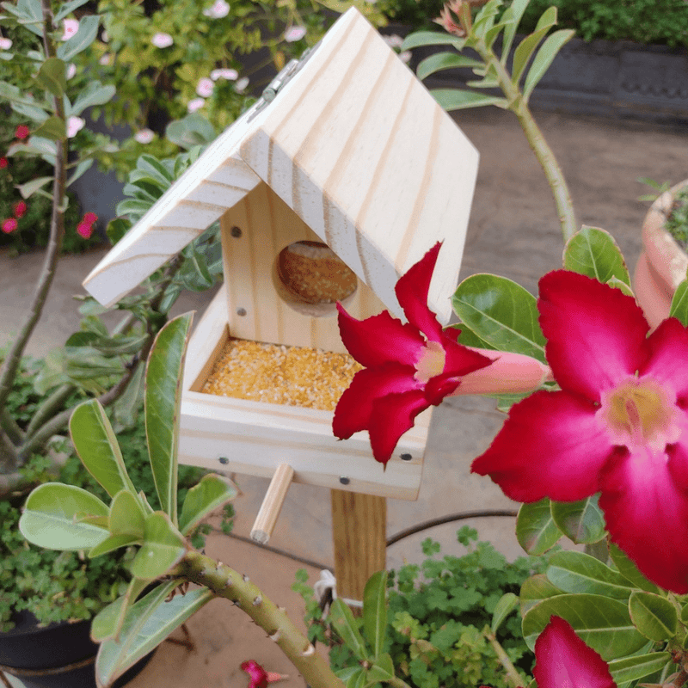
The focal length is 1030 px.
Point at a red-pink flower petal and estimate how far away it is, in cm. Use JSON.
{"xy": [548, 449], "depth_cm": 30.4}
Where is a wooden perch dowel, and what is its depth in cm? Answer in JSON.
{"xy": [272, 504], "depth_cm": 50.3}
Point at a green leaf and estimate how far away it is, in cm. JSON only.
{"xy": [166, 408], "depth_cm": 39.3}
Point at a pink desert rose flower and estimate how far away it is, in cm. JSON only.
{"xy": [401, 364], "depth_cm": 33.2}
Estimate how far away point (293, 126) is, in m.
0.458
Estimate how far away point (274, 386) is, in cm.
57.6
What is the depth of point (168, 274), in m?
0.621
